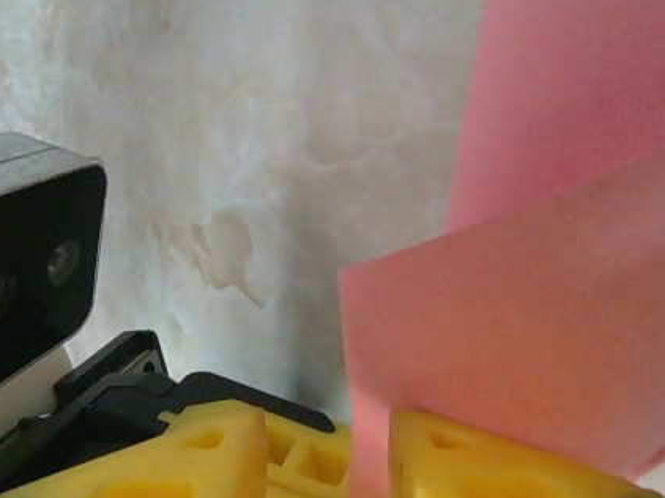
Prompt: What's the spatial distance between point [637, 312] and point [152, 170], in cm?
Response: 18.6

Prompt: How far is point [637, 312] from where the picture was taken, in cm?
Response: 8.1

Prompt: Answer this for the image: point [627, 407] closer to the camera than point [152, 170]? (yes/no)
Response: Yes.

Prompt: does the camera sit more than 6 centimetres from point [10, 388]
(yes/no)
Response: Yes.

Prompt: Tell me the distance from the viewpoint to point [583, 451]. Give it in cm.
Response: 8.9

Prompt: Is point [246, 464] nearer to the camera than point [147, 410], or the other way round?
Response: point [246, 464]

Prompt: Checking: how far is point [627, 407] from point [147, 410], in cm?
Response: 10.3

